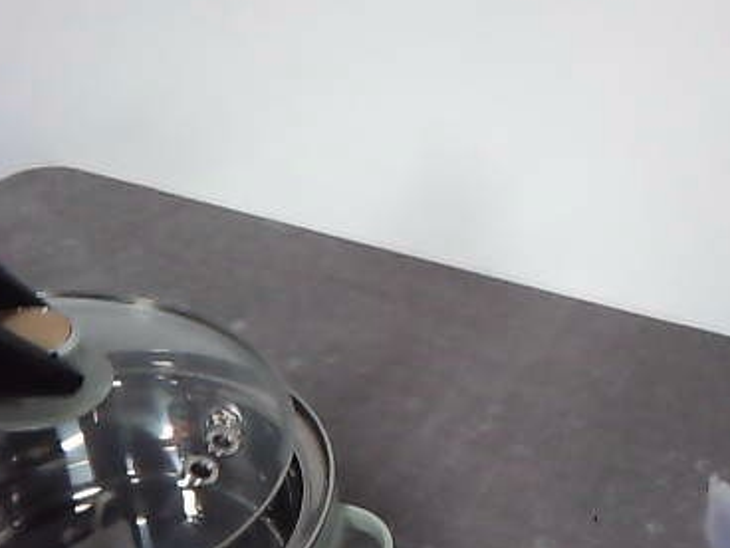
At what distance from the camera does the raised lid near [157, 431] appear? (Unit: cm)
53.1
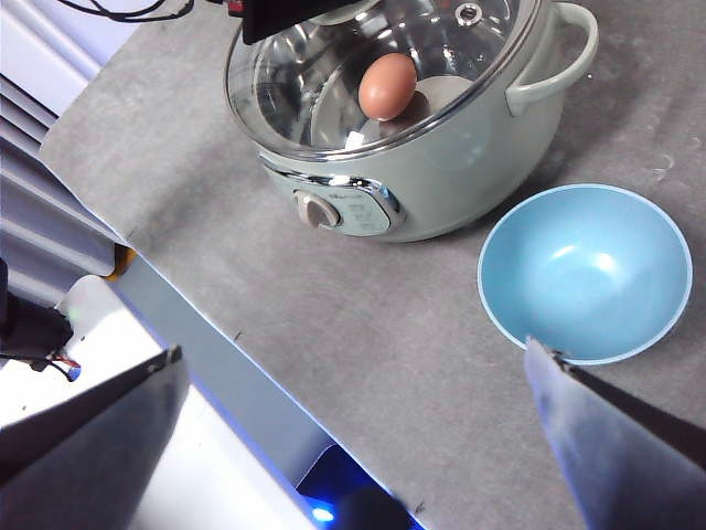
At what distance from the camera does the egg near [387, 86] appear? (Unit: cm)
39.4
